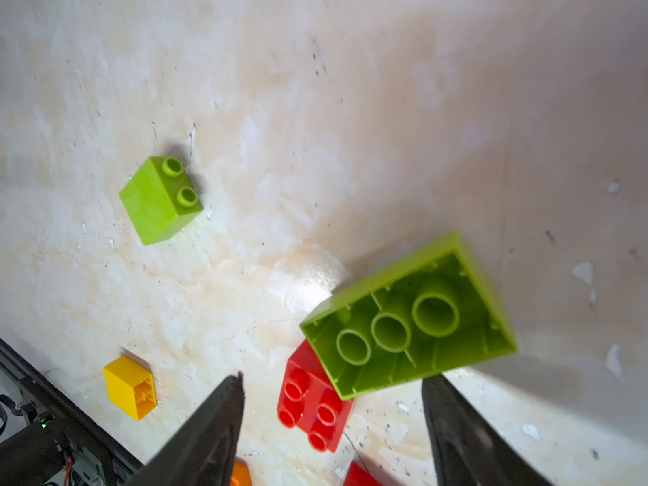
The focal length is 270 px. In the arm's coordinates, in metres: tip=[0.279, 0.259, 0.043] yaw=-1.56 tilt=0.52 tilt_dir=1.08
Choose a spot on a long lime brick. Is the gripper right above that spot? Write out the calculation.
Long lime brick: at (409, 315)
Spot straight below the gripper: (340, 378)
Error right in the picture ≈ 0.022 m
Error up in the picture ≈ 0.028 m
Picture right, in the arm's axes = (cos(yaw), sin(yaw)) = (cos(-1.56), sin(-1.56)) = (0.011, -1.000)
Picture up, in the arm's axes = (-sin(yaw), cos(yaw)) = (1.000, 0.011)
Move = error right × picture right + error up × picture up = 0.022 × (0.011, -1.000) + 0.028 × (1.000, 0.011) = (0.028, -0.022) m
Goal = tip + move = (0.279, 0.259) + (0.028, -0.022) = (0.307, 0.237) m
Distance to move = √(0.028² + (-0.022)²) = 0.036 m
Lined up (within 0.02 m)? 0.036 ≥ 0.02, so no
